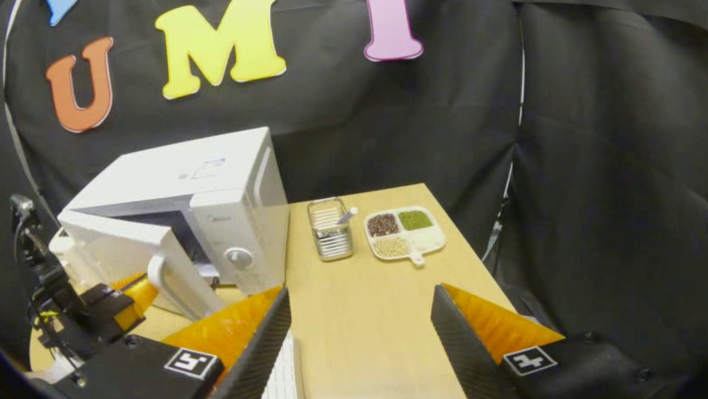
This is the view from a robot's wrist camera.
- greater camera distance (the spot at pixel (344, 388), the spot at pixel (377, 90)): The spot at pixel (377, 90).
- the spot at pixel (391, 302) depth estimate: 17 inches.
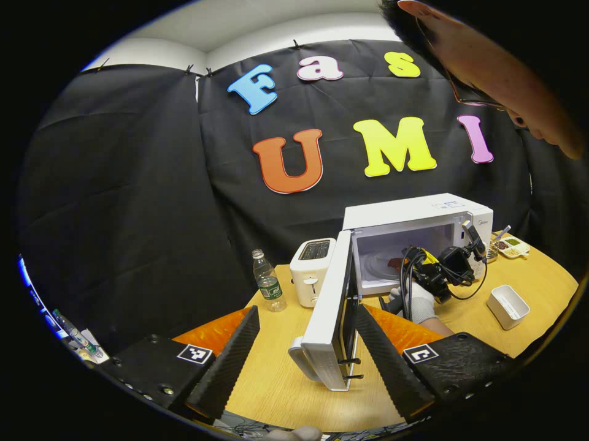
- greater camera distance (the spot at pixel (178, 234), the small white toaster @ (311, 272)): The spot at pixel (178, 234).
- the white microwave oven @ (420, 242) depth estimate: 22 inches.
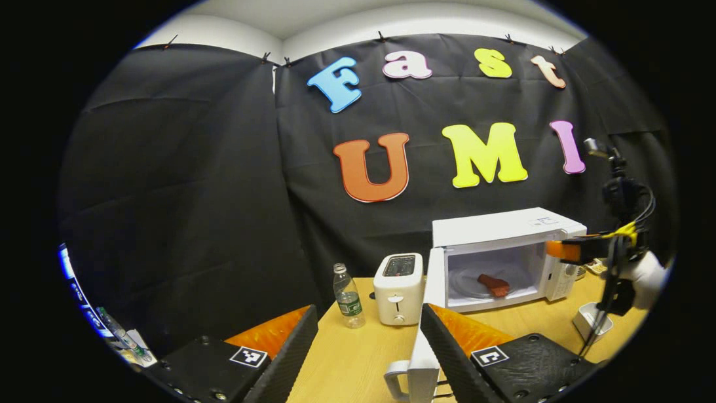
- greater camera distance (the spot at pixel (502, 350), the white microwave @ (504, 227)): The white microwave @ (504, 227).
- the spot at pixel (274, 153) depth estimate: 32 inches.
